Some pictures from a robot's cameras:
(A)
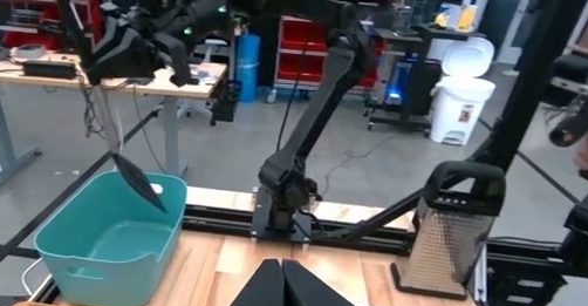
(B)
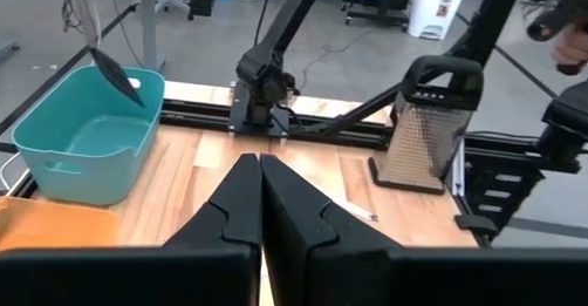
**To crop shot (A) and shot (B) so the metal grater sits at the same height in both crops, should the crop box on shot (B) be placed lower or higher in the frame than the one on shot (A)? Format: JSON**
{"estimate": "higher"}

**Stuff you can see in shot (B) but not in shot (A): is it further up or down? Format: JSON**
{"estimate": "down"}

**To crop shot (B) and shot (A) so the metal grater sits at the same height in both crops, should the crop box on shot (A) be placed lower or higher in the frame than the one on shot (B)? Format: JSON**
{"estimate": "lower"}

